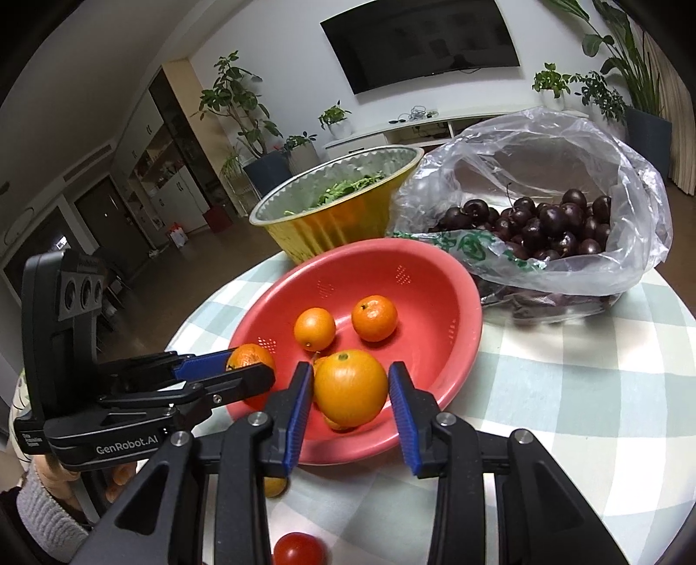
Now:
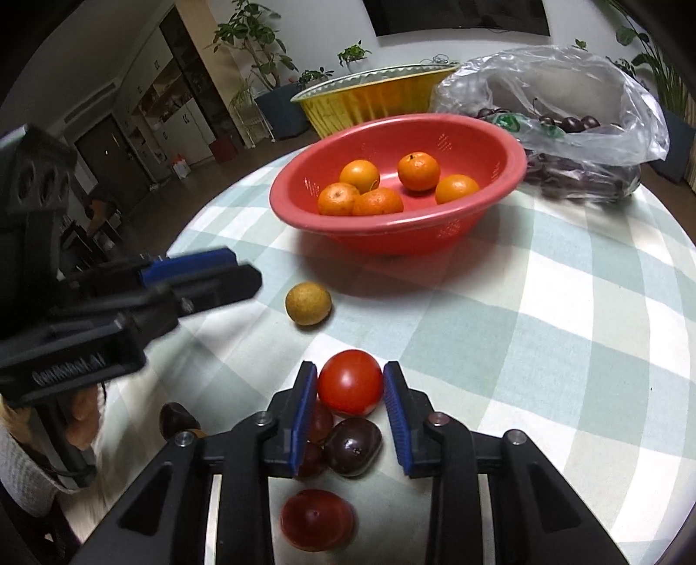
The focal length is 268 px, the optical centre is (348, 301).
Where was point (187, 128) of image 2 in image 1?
[182, 196]
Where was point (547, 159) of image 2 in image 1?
[518, 290]
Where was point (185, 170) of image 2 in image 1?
[182, 239]
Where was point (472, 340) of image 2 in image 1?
[405, 522]
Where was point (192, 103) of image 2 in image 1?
[185, 171]
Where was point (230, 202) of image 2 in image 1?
[207, 323]
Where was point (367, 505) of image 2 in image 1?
out of view
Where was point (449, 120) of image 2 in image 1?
[406, 249]
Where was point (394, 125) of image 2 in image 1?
[350, 257]
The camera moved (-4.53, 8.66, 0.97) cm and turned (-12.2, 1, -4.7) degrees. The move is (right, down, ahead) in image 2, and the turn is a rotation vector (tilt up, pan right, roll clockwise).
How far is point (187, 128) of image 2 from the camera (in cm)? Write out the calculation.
Same point in image 1: (182, 196)
Lens distortion: too large to triangulate
Depth ≈ 260.3 cm
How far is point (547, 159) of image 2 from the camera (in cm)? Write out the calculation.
Same point in image 1: (518, 290)
Lens distortion: too large to triangulate
Depth ≈ 15.6 cm
